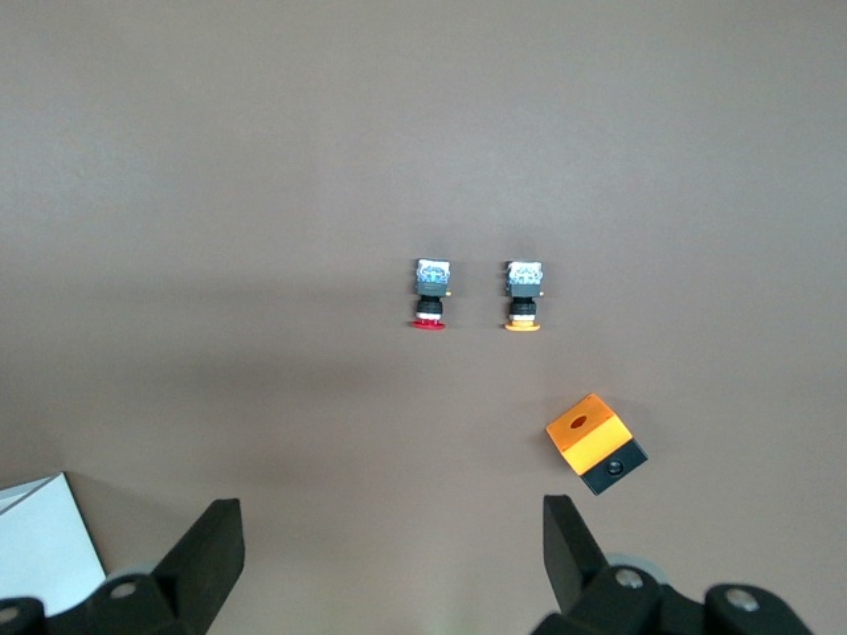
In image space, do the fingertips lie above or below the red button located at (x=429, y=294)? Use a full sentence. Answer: The fingertips appear below the red button located at (x=429, y=294) in the photo.
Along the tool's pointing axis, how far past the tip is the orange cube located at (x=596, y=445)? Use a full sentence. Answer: Counting only the direction the gripper points, the orange cube located at (x=596, y=445) is ahead of the jaw tips by 36.2 centimeters.
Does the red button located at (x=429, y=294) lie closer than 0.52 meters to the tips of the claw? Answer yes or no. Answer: Yes.
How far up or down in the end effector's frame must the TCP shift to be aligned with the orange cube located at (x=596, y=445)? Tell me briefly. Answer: Move 11.6 centimeters down.
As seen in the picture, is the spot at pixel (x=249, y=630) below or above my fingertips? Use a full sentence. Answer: In the picture, the spot at pixel (x=249, y=630) is below the fingertips.
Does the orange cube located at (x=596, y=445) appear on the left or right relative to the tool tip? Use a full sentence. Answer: Relative to the end effector, the orange cube located at (x=596, y=445) falls on the right.
